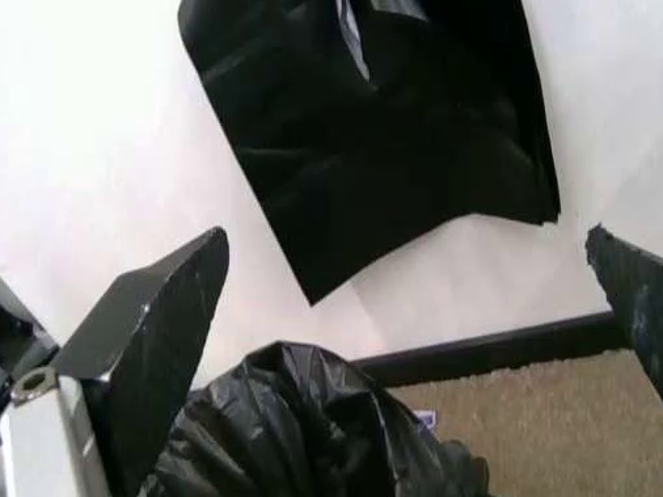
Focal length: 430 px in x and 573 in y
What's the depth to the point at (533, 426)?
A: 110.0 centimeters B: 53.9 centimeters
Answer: B
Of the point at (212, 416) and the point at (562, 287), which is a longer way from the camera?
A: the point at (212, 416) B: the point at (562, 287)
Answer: B
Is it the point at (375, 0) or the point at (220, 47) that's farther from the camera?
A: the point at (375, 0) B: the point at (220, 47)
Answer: B
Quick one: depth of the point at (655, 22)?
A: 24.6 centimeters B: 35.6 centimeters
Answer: B
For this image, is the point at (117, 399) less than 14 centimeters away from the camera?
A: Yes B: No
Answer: A
